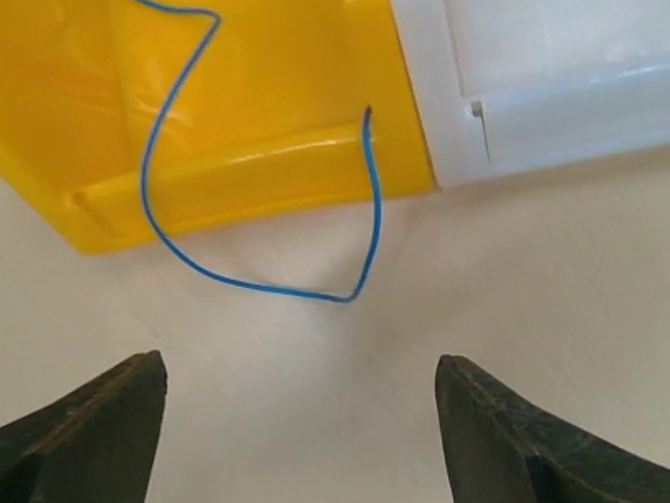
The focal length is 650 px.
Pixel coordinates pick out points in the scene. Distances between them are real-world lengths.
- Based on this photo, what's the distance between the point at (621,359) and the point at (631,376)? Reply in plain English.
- approx 0.6 centimeters
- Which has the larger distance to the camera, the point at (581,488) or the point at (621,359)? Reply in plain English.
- The point at (621,359) is the more distant one.
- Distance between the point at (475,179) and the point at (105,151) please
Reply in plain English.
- They're about 12.6 centimeters apart.
